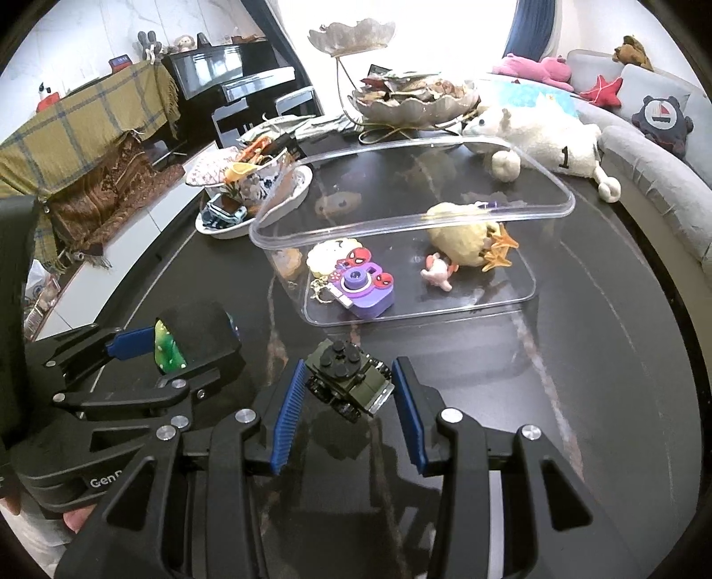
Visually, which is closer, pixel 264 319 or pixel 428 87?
pixel 264 319

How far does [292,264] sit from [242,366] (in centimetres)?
7.5

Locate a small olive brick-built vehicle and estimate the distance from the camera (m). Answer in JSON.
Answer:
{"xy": [349, 379], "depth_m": 0.101}

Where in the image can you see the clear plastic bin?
(512, 214)

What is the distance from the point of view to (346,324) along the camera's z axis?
22.6cm

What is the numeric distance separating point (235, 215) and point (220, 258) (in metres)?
0.06

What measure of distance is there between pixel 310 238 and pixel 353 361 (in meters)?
0.08

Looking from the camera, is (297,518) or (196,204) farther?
(196,204)

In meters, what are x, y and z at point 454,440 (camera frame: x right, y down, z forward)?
(0.029, 0.041, 0.063)

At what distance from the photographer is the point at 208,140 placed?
1389mm

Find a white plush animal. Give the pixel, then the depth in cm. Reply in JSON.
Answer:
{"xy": [548, 143], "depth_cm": 30.3}

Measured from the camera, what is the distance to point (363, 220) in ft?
1.03

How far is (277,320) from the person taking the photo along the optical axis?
0.807ft

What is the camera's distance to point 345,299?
21.4 centimetres

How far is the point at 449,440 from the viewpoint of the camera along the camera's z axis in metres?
0.07

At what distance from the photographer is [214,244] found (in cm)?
37.6

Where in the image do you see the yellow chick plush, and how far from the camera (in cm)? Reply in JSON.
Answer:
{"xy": [463, 241], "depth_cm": 20.8}

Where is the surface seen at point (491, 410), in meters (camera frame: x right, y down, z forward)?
(0.095, 0.080, 0.151)

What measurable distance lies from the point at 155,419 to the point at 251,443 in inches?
1.80

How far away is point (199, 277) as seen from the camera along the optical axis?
32.7 centimetres

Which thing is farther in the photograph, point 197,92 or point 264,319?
point 197,92
